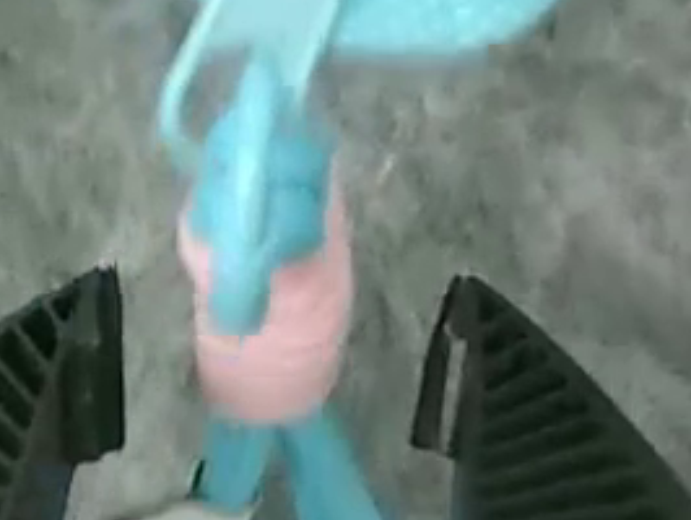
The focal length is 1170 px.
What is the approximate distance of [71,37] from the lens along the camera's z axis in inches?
6.13

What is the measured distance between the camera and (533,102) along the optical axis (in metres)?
0.162

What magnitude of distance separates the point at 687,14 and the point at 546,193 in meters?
0.032

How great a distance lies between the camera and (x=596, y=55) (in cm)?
16.3

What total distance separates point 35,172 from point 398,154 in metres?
0.050

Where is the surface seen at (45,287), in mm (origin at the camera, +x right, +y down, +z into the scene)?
(-40, 4, 155)

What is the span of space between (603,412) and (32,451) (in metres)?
0.051

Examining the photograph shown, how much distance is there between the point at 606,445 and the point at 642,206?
63 millimetres

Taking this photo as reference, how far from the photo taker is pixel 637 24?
164mm

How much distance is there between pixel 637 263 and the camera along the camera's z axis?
16.3 centimetres

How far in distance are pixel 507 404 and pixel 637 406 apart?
0.181 ft

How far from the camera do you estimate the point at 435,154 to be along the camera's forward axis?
0.160 metres

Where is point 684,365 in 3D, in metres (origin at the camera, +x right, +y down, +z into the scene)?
(0.044, 0.013, 0.163)

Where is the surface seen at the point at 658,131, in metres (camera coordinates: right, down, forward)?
(0.042, -0.018, 0.164)

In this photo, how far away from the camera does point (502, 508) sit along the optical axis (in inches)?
3.92

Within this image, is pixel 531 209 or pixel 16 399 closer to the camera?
pixel 16 399

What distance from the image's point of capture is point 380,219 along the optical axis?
0.159 m

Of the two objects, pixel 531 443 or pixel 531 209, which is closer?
pixel 531 443

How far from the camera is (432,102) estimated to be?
0.161 meters

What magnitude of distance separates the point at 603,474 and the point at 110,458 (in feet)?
0.244

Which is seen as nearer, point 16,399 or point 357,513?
point 16,399
